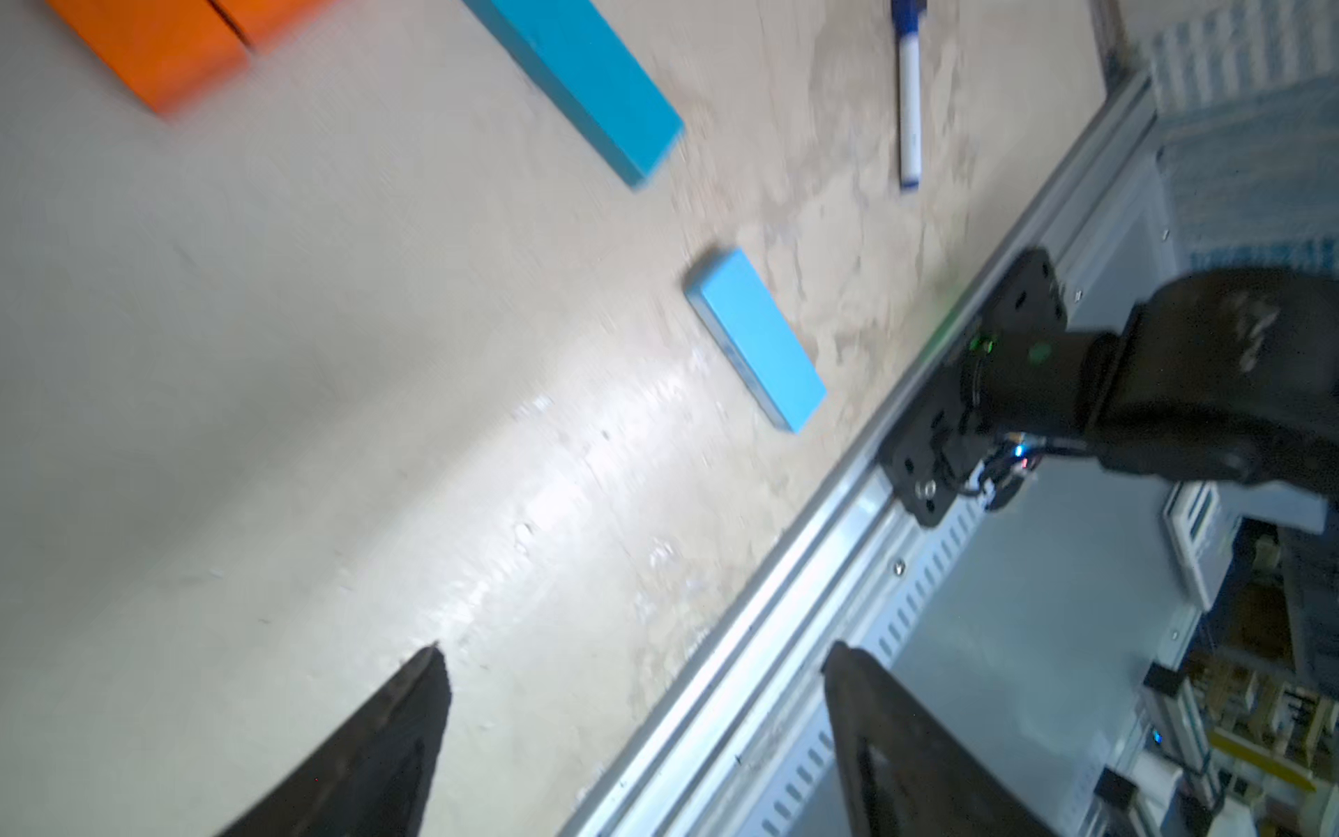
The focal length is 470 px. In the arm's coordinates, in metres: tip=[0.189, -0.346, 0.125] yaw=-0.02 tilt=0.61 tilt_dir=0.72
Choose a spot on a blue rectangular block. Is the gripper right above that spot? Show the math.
Blue rectangular block: pixel (555, 36)
Spot straight below the gripper: (535, 525)
Gap right in the picture: about 0.006 m
Gap up in the picture: about 0.165 m
Picture right, in the arm's axes = (cos(yaw), sin(yaw)) = (cos(-0.02), sin(-0.02)) = (1.000, -0.020)
Picture up, in the arm's axes = (-sin(yaw), cos(yaw)) = (0.020, 1.000)
Move = gap right * picture right + gap up * picture up = 0.006 * (1.000, -0.020) + 0.165 * (0.020, 1.000) = (0.009, 0.165) m
New position = tip + move = (0.189, -0.346) + (0.009, 0.165) = (0.198, -0.181) m
Distance to move = sqrt(0.009^2 + 0.165^2) = 0.165 m
Lined up (within 0.02 m)? 0.165 >= 0.02, so no
